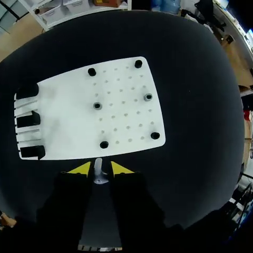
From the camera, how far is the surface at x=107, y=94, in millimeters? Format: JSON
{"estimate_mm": 170}
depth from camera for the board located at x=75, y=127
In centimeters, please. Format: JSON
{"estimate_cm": 16.6}
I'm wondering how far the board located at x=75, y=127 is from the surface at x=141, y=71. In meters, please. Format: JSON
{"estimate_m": 0.147}
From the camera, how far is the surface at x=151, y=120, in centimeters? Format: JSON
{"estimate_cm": 17.5}
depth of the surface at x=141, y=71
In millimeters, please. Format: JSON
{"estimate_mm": 174}
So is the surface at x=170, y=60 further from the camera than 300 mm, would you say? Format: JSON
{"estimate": false}
